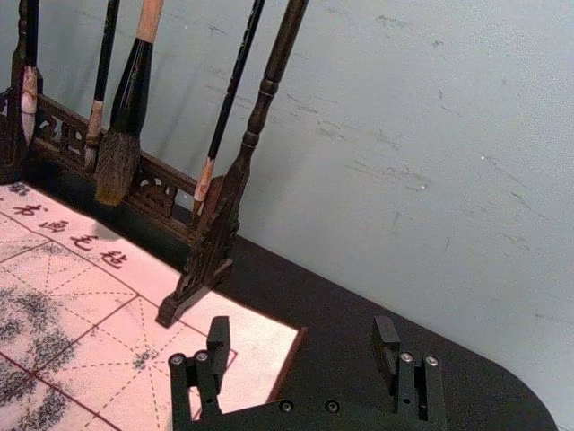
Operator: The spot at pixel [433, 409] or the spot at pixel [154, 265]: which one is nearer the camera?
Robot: the spot at pixel [433, 409]
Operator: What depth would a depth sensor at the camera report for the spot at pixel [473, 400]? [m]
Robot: around 0.333m
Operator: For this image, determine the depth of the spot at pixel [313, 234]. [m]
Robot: around 0.431m
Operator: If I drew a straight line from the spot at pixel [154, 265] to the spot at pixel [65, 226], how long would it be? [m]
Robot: around 0.099m
